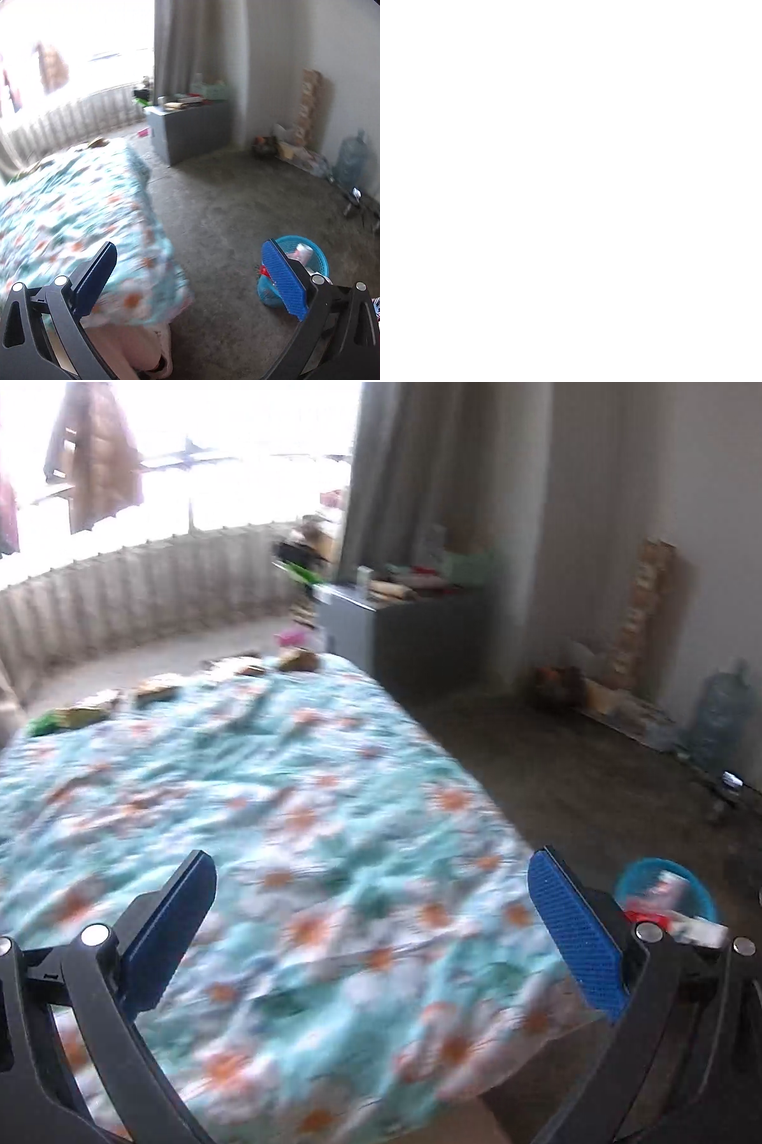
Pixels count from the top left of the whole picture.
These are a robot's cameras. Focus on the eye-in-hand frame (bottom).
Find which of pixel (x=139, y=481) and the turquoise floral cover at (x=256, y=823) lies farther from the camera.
Pixel (x=139, y=481).

